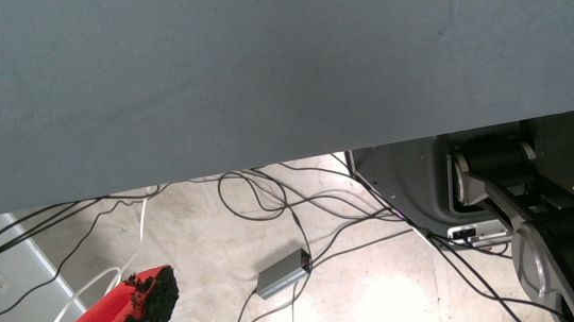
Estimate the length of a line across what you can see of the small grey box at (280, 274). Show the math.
Physical span ≈ 23.9 cm
Endpoints: (256, 288), (308, 259)
Span in pixels = √((308 - 256)² + (288 - 259)²) = 60 px
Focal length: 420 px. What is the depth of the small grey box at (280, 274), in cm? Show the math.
Distance from the camera = focal length × physical span / span in pixels = 420 × 23.9 / 60 = 167.3 cm
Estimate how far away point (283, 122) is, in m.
0.27
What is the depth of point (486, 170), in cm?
95.5
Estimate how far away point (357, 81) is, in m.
0.26
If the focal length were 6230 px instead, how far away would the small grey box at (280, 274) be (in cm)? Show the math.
Distance from the camera = focal length × physical span / span in pixels = 6230 × 23.9 / 60 = 2481.6 cm
